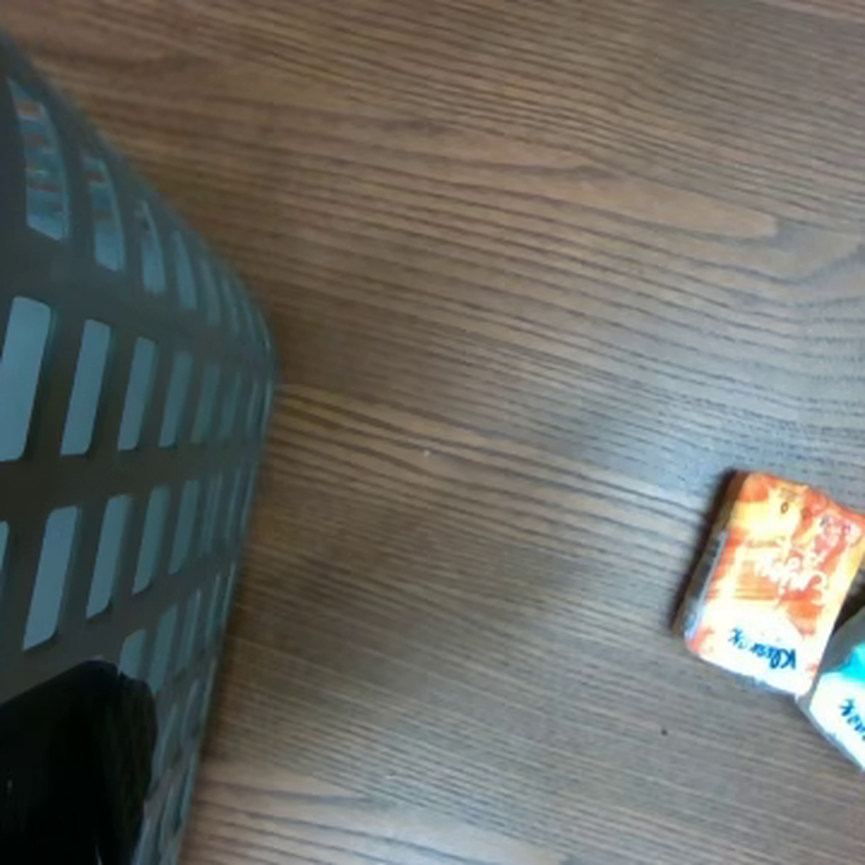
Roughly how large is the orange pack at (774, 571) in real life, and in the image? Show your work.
True span ≈ 7.7 cm
Edges: (735, 670), (809, 488)
Apparent span = sqrt((809 - 735)^2 + (670 - 488)^2) = 196 px
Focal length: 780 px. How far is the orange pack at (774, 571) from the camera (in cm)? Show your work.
Depth = focal length * true span / apparent span = 780 * 7.7 / 196 = 30.6 cm
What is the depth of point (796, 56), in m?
0.33
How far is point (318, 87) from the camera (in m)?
0.34
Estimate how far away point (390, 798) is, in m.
0.33
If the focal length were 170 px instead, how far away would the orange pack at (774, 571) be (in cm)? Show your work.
Depth = focal length * true span / apparent span = 170 * 7.7 / 196 = 6.7 cm
